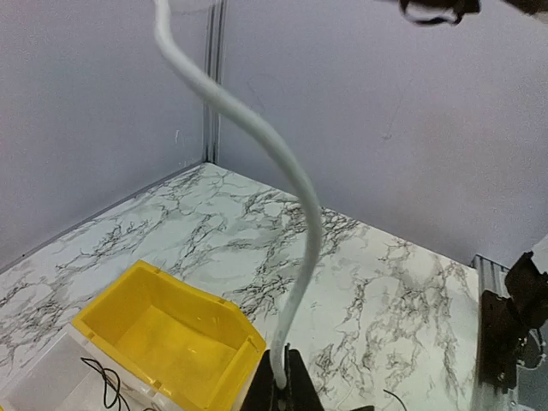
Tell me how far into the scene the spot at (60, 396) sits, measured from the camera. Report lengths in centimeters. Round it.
~21 cm
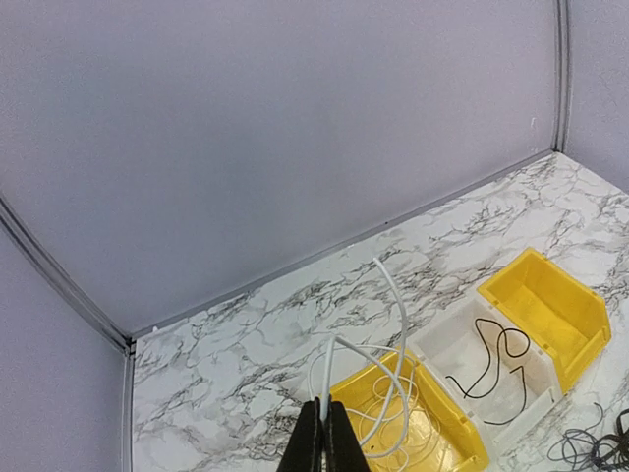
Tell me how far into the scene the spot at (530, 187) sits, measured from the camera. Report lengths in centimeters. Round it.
~62 cm
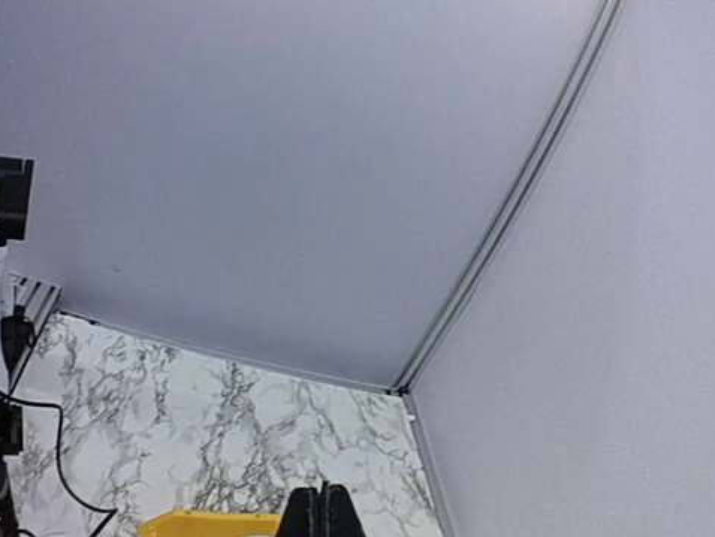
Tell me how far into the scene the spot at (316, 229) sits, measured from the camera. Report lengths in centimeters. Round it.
~89 cm
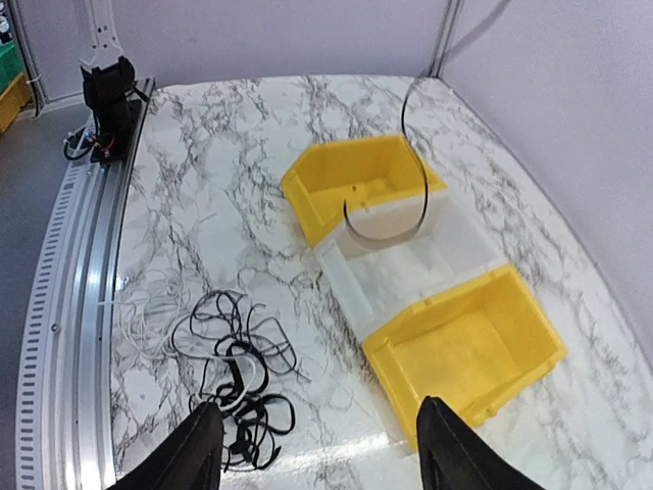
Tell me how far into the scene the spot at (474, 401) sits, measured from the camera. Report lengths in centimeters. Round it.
~32 cm
